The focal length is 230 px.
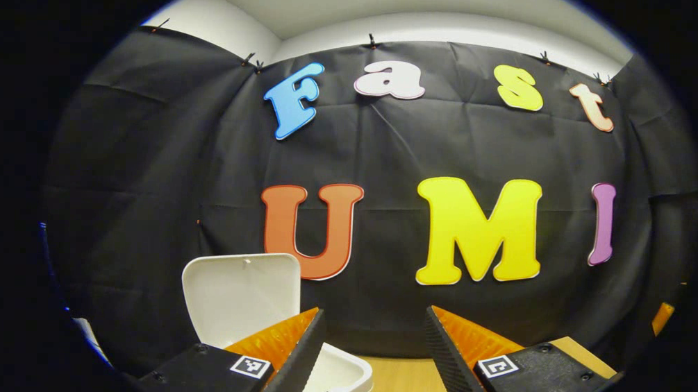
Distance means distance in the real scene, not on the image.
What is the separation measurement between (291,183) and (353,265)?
30.9 centimetres

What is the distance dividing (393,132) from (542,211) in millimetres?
475

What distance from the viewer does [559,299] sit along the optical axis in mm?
334

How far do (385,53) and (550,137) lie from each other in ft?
2.23

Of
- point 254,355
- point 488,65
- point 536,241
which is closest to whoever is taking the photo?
point 254,355

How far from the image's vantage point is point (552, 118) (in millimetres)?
434

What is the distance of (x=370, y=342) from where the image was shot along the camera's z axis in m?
0.48

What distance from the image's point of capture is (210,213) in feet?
2.18

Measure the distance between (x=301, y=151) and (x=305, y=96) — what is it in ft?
0.83

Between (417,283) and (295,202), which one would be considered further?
(295,202)

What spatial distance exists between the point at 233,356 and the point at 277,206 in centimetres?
57.2

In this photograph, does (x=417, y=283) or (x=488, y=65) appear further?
(x=488, y=65)

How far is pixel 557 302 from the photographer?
0.34 meters

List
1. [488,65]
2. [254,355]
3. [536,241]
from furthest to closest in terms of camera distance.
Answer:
1. [488,65]
2. [536,241]
3. [254,355]

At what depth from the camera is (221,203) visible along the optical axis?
0.66 metres

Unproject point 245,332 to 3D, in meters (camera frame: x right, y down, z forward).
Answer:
(-0.164, 0.217, 0.242)

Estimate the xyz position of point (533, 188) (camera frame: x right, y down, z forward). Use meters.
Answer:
(0.473, -0.040, 0.434)

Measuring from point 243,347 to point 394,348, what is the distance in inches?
22.87

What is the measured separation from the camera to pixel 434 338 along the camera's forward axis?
98 millimetres

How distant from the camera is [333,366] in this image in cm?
25.3

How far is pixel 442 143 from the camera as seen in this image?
21.21 inches

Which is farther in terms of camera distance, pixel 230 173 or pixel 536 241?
pixel 230 173

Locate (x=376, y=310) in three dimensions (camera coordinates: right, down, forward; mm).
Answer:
(60, 325, 485)
